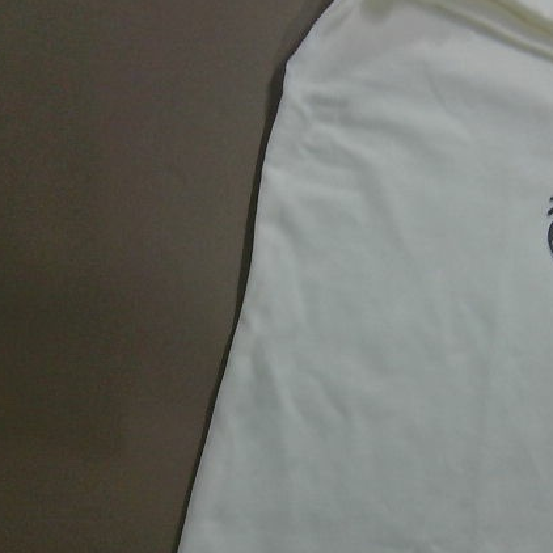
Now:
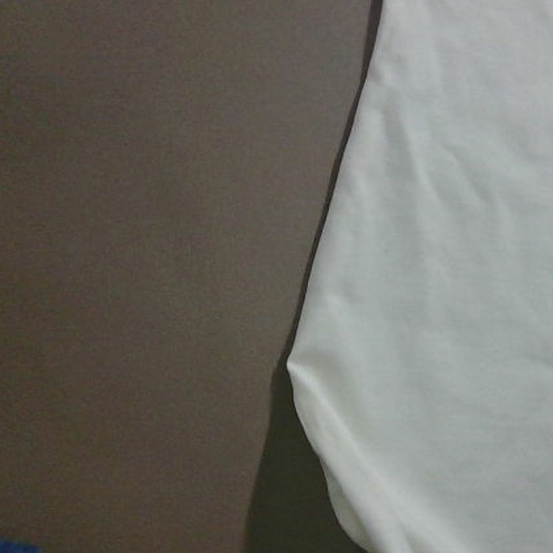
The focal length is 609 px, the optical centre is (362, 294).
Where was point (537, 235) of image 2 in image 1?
[388, 438]
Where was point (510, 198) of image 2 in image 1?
[365, 410]
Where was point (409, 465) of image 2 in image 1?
out of view
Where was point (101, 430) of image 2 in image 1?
out of view
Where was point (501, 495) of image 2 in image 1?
out of view
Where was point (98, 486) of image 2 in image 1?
out of view
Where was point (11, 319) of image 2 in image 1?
out of view
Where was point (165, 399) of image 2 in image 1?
out of view
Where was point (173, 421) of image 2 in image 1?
out of view
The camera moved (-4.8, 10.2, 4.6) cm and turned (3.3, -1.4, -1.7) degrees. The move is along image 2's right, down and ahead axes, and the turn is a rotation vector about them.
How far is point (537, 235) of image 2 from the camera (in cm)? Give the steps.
In image 1: (388, 438)
Lens distortion: small
Corrected for the turn = (388, 438) rotated by (-3.3, 1.4, 1.7) degrees = (399, 477)
Parallax in y = 477 - 235 = 242 px
Pixels from centre = 477 - 294 = 183 px
Depth = (focal length * move down - pixels from centre * move ahead) / parallax = (609 * 10.2 - 183 * 4.6) / 242 = (6211.8 - 841.8) / 242 = 5370 / 242 = 22.2 cm
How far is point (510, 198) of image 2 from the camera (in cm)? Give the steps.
In image 1: (365, 410)
Lens distortion: small
Corrected for the turn = (365, 410) rotated by (-3.3, 1.4, 1.7) degrees = (376, 447)
Parallax in y = 447 - 198 = 249 px
Pixels from centre = 447 - 294 = 153 px
Depth = (focal length * move down - pixels from centre * move ahead) / parallax = (609 * 10.2 - 153 * 4.6) / 249 = (6211.8 - 703.8) / 249 = 5508 / 249 = 22.1 cm
